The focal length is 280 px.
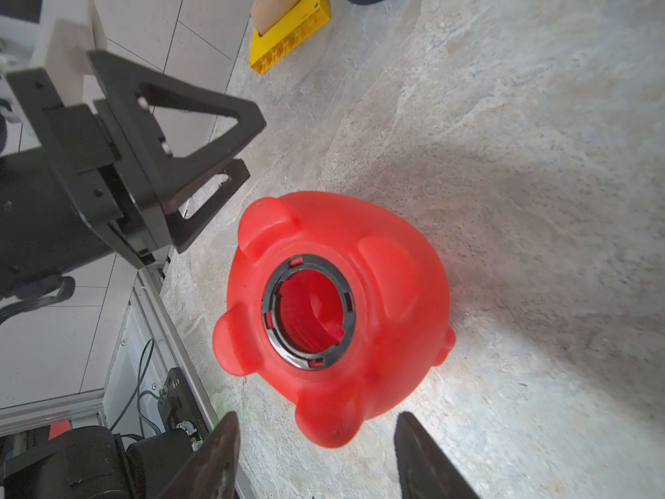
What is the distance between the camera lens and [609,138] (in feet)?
0.464

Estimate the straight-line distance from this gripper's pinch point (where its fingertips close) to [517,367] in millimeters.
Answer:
115

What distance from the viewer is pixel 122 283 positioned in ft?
1.585

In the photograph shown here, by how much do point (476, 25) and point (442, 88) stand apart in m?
0.036

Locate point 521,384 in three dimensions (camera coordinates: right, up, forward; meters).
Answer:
(0.096, -0.065, 0.146)

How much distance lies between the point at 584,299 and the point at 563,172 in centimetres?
5.9

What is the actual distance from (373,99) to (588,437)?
8.90 inches

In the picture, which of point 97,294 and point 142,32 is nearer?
point 142,32

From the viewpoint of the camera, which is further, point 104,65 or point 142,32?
point 142,32

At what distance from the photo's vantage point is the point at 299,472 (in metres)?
0.224

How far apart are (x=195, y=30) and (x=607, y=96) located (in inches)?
18.27

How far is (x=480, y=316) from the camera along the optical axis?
0.530 feet

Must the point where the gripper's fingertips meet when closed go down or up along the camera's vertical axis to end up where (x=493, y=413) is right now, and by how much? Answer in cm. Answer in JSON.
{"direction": "down", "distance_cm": 2.7}

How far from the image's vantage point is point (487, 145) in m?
0.172

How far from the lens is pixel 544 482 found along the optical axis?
13.6cm

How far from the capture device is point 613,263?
0.439 ft

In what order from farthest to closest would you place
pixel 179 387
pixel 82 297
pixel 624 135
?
1. pixel 82 297
2. pixel 179 387
3. pixel 624 135

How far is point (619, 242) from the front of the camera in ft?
0.439

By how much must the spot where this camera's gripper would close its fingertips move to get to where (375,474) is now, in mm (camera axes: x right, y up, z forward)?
(34, -87, 93)

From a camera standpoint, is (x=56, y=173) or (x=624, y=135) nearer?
(x=56, y=173)

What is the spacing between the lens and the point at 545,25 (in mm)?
163

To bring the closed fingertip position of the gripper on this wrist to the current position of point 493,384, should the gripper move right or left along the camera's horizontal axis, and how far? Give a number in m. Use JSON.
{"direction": "right", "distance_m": 0.092}

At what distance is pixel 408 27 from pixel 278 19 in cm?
13.7

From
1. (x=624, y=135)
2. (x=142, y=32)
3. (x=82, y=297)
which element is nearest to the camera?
(x=624, y=135)

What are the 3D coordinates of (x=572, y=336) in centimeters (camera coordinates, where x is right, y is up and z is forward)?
(11.3, -3.9, 13.8)

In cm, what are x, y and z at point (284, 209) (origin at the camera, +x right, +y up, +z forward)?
(-1.9, 1.4, 11.0)

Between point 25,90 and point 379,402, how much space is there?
7.33 inches
